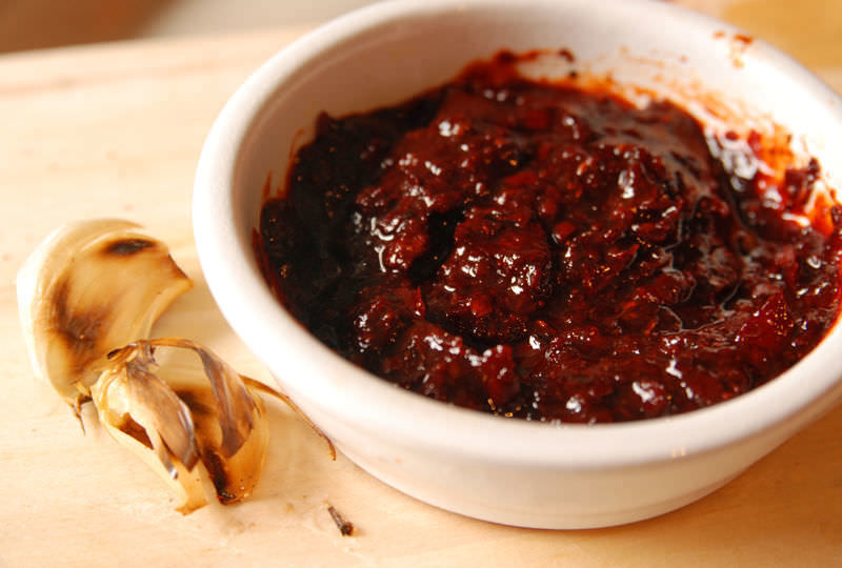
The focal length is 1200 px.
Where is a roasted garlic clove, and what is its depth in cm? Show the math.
Pixel: (93, 299)
Edges: (36, 372), (141, 229)
Apparent span = sqrt((141 - 36)**2 + (372 - 229)**2) = 177 px
True span ~ 2.4 cm
Distance from the camera = focal length * true span / apparent span = 1200 * 2.4 / 177 = 16.3 cm
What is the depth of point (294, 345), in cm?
13.8
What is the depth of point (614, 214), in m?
0.164
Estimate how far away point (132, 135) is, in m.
0.202
